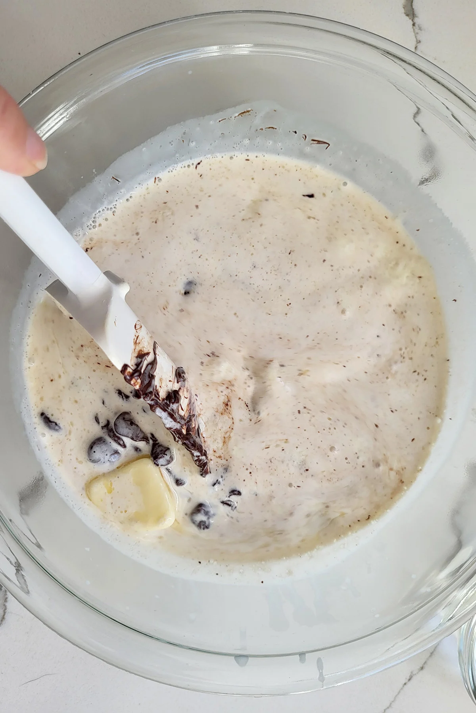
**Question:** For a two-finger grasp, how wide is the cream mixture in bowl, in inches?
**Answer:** 6.6

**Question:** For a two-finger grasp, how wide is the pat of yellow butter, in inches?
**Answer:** 1.4

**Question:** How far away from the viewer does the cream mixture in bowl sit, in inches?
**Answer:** 10.4

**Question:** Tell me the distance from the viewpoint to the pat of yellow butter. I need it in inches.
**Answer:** 10.3

